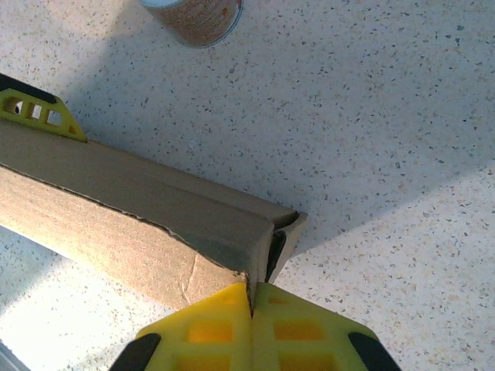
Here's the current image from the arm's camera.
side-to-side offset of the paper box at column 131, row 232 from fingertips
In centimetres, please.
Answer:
4.1 to the left
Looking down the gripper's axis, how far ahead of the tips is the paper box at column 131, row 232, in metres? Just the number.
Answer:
0.016
